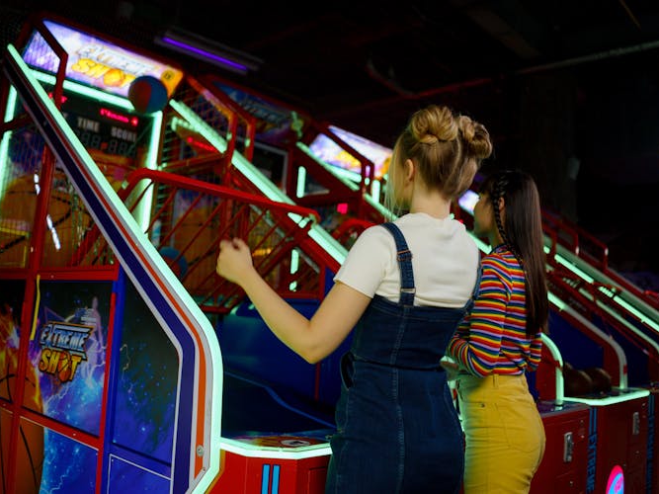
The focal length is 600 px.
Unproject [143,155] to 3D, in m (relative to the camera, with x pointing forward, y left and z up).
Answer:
(6.05, 1.87, 0.92)

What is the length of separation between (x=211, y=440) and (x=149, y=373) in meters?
0.56

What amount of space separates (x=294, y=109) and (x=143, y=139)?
197 centimetres

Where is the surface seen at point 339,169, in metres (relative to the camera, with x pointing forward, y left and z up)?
(7.93, -0.13, 1.03)

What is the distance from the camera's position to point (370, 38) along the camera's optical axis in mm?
7357

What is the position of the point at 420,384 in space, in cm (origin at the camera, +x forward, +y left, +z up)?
(127, -19, -29)

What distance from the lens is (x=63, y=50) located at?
148 inches

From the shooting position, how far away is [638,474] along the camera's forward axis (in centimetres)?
394

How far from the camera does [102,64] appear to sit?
5548 millimetres

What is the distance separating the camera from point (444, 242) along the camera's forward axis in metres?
1.30

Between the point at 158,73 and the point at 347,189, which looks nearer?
the point at 158,73

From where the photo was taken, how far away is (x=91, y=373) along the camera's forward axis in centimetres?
254

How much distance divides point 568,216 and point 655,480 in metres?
4.50

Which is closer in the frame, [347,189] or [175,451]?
[175,451]

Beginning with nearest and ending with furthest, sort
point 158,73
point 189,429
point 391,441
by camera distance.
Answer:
1. point 391,441
2. point 189,429
3. point 158,73

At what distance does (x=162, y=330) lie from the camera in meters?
2.15

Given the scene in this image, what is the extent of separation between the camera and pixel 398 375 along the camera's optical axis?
49.1 inches

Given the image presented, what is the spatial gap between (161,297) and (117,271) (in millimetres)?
490

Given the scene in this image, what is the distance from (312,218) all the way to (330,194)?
3170 mm

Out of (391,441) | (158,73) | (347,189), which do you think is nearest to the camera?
(391,441)

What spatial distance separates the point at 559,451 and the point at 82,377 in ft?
7.32

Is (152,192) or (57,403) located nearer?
(57,403)

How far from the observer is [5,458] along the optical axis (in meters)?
3.12
